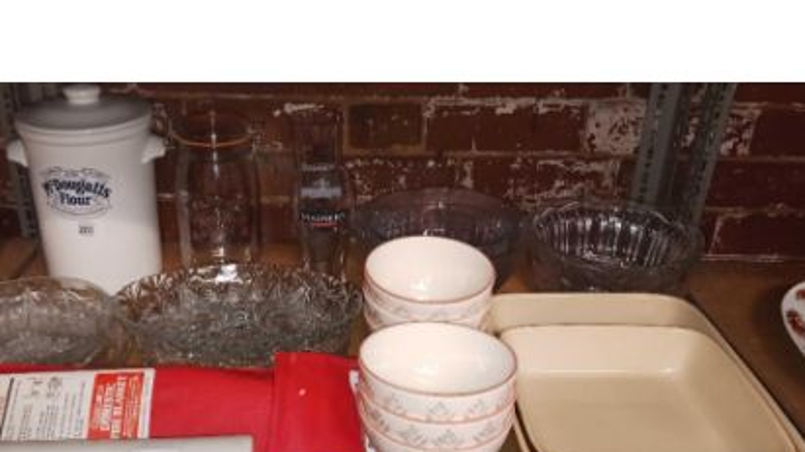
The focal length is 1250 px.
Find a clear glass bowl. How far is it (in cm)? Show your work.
Pixel: (237, 314)
Edge pixels: (122, 317), (359, 310)
Size in the image = √((359 − 122)² + (317 − 310)²) = 237 px
Actual size ≈ 26.1 cm
Distance = focal length × actual size ÷ size in the image = 1250 × 26.1 ÷ 237 = 137.7 cm
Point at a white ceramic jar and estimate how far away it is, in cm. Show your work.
Pixel: (93, 184)
Edge pixels: (71, 87), (116, 290)
Size in the image = √((116 − 71)² + (290 − 87)²) = 208 px
Actual size ≈ 22.0 cm
Distance = focal length × actual size ÷ size in the image = 1250 × 22.0 ÷ 208 = 132.2 cm
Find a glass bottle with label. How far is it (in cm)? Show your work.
Pixel: (322, 192)
Edge pixels: (316, 112), (328, 272)
Size in the image = √((328 − 316)² + (272 − 112)²) = 160 px
Actual size ≈ 18.7 cm
Distance = focal length × actual size ÷ size in the image = 1250 × 18.7 ÷ 160 = 146.1 cm
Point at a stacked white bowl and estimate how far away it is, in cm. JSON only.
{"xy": [435, 402], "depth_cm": 105.5}
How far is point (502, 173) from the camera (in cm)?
153.3
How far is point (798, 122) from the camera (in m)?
1.48
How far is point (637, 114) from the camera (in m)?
1.48
